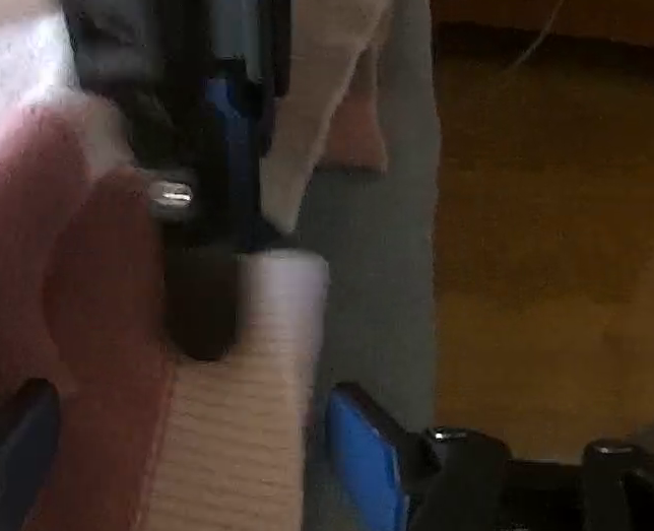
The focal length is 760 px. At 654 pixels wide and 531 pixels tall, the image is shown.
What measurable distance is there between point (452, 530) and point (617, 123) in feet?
3.21

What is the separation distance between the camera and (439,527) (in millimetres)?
80

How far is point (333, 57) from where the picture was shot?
20.0cm

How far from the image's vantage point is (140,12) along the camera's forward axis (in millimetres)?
112

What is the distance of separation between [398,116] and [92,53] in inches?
4.13

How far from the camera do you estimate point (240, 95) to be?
0.497 ft

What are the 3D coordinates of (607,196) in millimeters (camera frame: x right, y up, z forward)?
(355, 80, 901)

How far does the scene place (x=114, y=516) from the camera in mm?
144

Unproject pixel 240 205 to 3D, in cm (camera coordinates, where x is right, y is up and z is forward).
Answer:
(-1.7, 1.2, 14.9)

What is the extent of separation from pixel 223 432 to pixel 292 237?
0.167ft

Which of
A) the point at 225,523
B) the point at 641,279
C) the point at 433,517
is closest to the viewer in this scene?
the point at 433,517

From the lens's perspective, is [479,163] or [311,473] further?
[479,163]

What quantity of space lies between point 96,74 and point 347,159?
86mm

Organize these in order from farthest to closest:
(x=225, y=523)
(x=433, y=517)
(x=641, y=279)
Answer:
(x=641, y=279) > (x=225, y=523) > (x=433, y=517)

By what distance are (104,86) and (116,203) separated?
0.04 metres

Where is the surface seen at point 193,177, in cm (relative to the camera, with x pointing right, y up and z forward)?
(-2.5, 1.6, 13.9)

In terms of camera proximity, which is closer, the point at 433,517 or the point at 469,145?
the point at 433,517

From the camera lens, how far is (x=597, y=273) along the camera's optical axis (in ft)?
2.80

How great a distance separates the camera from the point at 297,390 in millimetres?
160

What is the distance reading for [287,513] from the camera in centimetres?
15.0

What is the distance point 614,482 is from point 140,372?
103 millimetres

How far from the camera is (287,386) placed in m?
0.16
